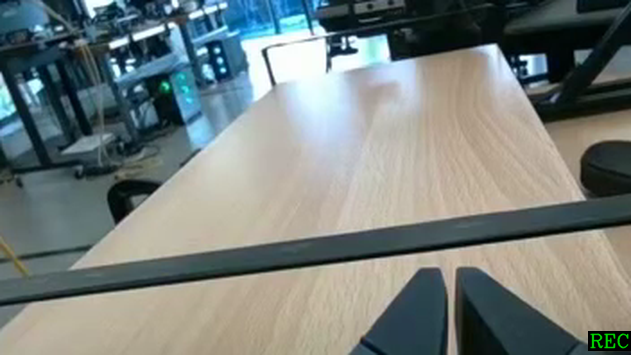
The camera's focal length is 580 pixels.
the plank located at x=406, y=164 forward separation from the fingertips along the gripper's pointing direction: 18 cm
